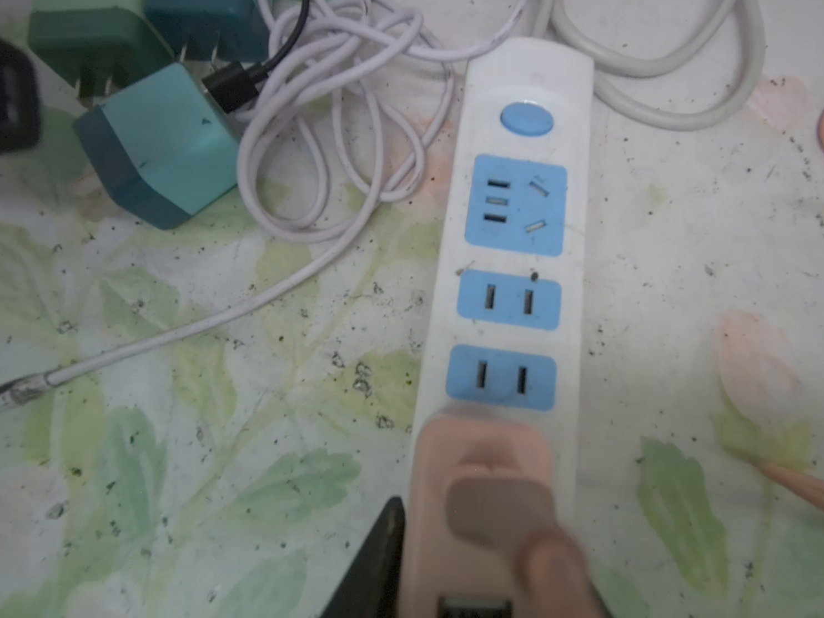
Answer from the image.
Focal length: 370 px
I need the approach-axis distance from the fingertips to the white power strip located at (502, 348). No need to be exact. 4 cm.
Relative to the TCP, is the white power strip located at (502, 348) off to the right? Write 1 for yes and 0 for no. 1
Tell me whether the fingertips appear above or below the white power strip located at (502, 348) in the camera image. Below.
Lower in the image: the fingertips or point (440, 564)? Point (440, 564).
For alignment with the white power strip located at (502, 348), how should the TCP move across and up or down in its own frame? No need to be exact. Right 1 cm, then up 2 cm.
